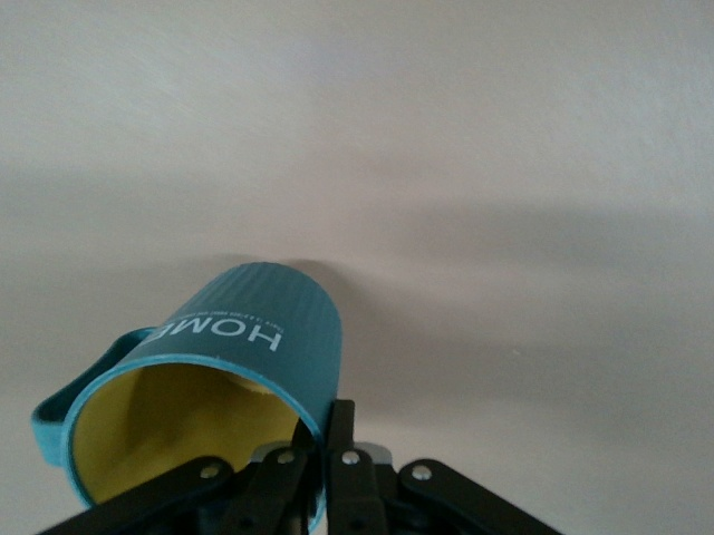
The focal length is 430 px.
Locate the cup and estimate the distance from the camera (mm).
(x=240, y=357), 129 mm

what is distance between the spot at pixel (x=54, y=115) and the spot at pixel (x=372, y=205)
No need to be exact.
Best guess: 173 mm.

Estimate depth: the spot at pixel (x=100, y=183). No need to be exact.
233 mm or so.

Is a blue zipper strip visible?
No

